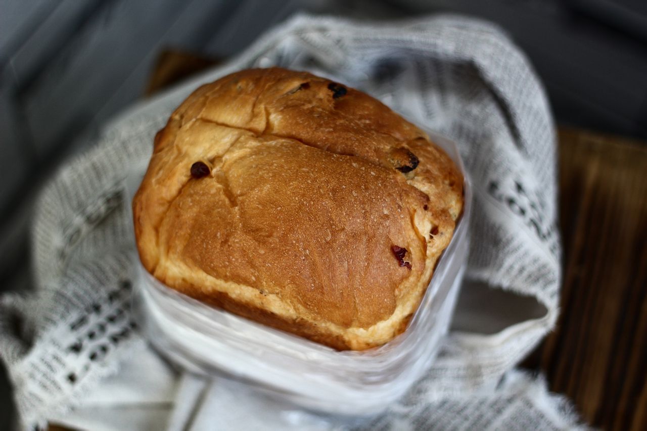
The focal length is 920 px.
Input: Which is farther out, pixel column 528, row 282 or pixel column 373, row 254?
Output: Pixel column 528, row 282 is further away.
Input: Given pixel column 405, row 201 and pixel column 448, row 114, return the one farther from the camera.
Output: Pixel column 448, row 114, it's more distant.
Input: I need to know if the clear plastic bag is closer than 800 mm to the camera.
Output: Yep
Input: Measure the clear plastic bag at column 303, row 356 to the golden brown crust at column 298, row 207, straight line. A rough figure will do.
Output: Estimated: 84 mm.
